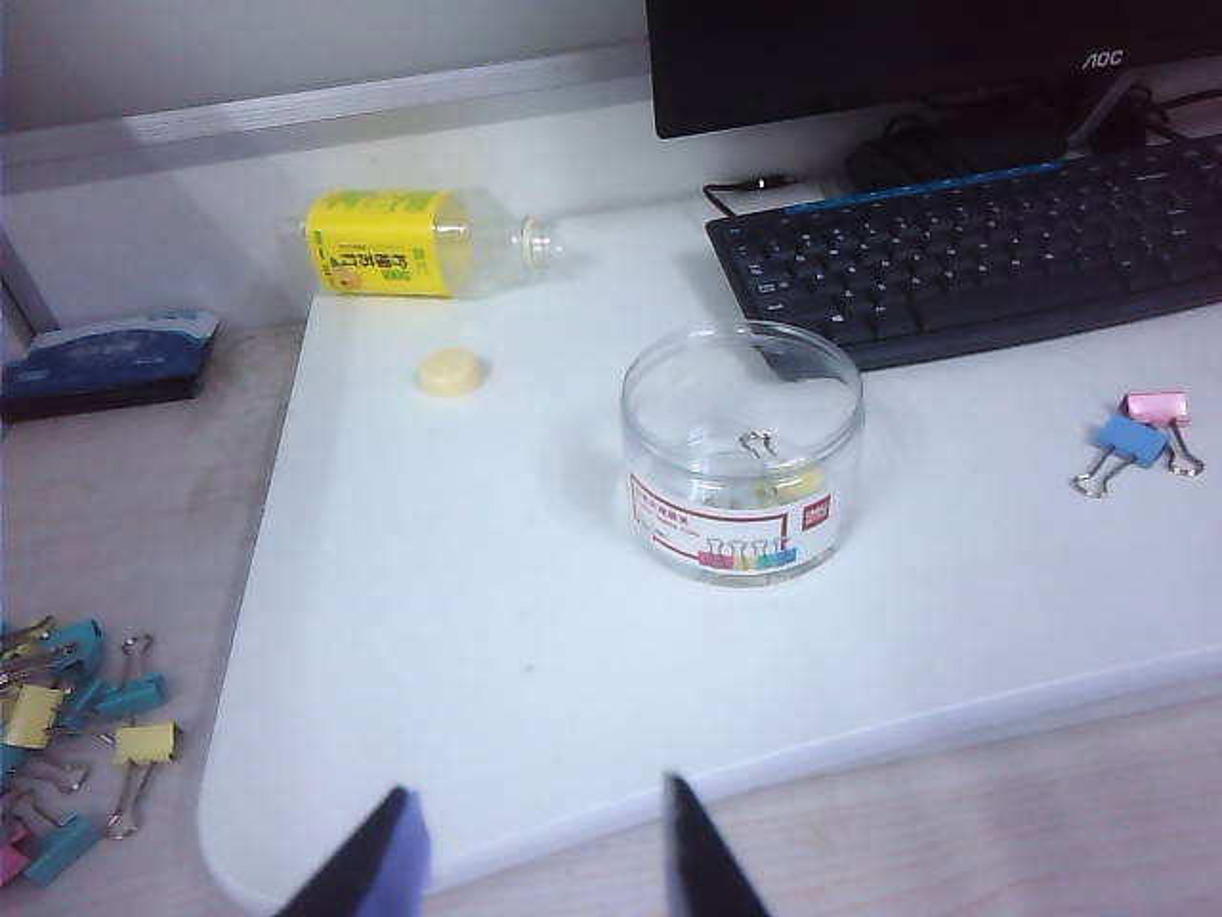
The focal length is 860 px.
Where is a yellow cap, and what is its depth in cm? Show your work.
Position in the image: (447, 371)
Edge pixels: (417, 371), (480, 371)
Size in pixels = 480 - 417 = 63 px
Physical size ~ 3.4 cm
Depth = focal length * physical size / size in pixels = 860 * 3.4 / 63 = 46.4 cm
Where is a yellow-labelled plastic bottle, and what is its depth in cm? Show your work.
Position in the image: (379, 243)
Edge pixels: (306, 242), (556, 242)
Size in pixels = 556 - 306 = 250 px
Physical size ~ 15.7 cm
Depth = focal length * physical size / size in pixels = 860 * 15.7 / 250 = 54.0 cm
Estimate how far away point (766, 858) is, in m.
0.333
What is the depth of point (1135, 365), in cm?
44.6
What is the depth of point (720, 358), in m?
0.396
